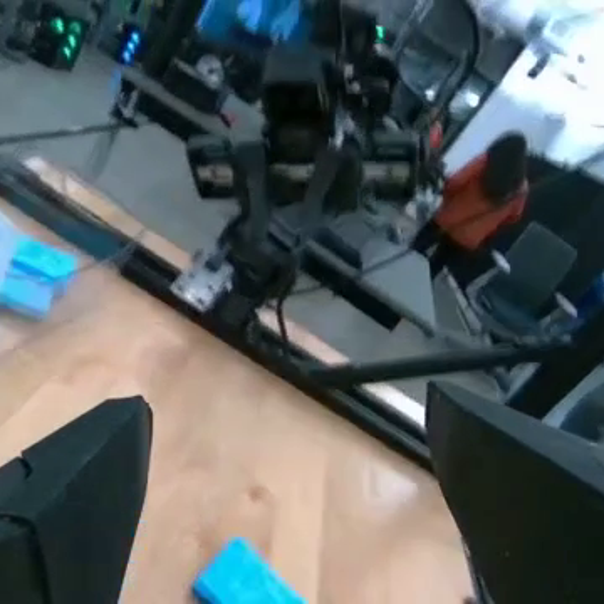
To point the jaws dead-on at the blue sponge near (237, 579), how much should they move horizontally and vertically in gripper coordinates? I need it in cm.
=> Left 0.7 cm; down 26.1 cm.
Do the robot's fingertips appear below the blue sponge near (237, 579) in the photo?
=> No.
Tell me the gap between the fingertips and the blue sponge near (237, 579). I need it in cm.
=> 33.0 cm.
